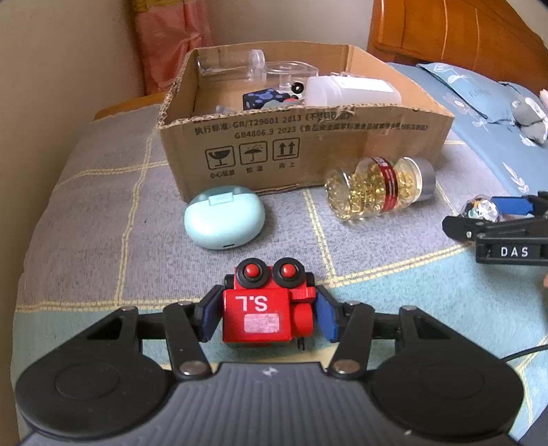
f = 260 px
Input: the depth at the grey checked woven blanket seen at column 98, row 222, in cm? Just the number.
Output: 19.5
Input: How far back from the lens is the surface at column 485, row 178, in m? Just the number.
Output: 0.251
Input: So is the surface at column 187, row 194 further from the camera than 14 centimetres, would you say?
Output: yes
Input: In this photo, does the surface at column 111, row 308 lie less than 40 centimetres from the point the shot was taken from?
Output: yes
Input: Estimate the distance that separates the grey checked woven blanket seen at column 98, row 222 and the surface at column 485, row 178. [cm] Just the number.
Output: 43.9
